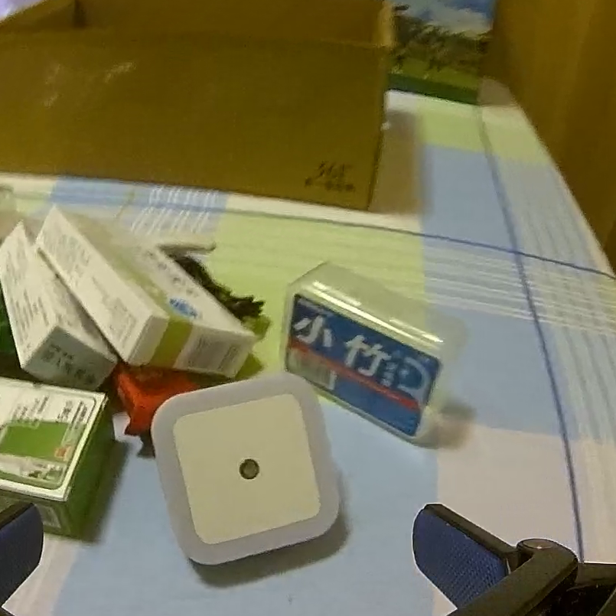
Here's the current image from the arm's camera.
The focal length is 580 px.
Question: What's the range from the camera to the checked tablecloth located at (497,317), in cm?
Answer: 32.9 cm.

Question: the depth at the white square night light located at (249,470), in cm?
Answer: 20.7 cm.

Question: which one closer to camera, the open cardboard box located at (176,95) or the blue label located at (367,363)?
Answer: The blue label.

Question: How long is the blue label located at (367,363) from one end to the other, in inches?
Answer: 2.9 in.

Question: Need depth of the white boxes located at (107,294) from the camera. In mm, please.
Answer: 255 mm.

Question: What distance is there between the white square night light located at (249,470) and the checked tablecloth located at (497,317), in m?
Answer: 0.213 m.

